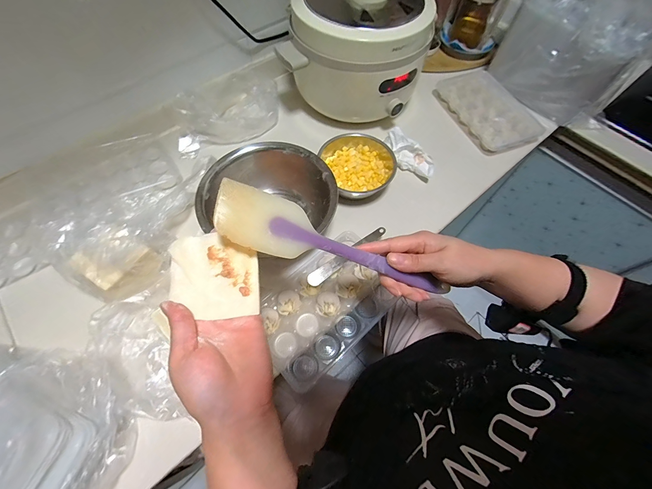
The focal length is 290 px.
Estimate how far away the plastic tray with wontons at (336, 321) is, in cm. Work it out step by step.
Endpoints: (309, 252), (309, 389)
Physical size ≈ 21.0 cm
Size in pixels = 389 - 252 = 137 px
Distance = focal length · physical size / size in pixels = 290 · 21.0 / 137 = 44.5 cm
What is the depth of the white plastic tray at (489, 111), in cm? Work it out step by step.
Endpoints: (451, 77), (521, 146)
Physical size ≈ 21.7 cm
Size in pixels = √((521 - 451)² + (146 - 77)²) = 98 px
Distance = focal length · physical size / size in pixels = 290 · 21.7 / 98 = 64.2 cm
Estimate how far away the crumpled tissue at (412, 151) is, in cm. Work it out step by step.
Endpoints: (387, 135), (431, 177)
Physical size ≈ 11.7 cm
Size in pixels = √((431 - 387)² + (177 - 135)²) = 61 px
Distance = focal length · physical size / size in pixels = 290 · 11.7 / 61 = 55.6 cm
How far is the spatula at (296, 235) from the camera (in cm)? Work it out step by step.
Endpoints: (215, 203), (449, 291)
Physical size ≈ 24.8 cm
Size in pixels = √((449 - 215)² + (291 - 203)²) = 250 px
Distance = focal length · physical size / size in pixels = 290 · 24.8 / 250 = 28.8 cm
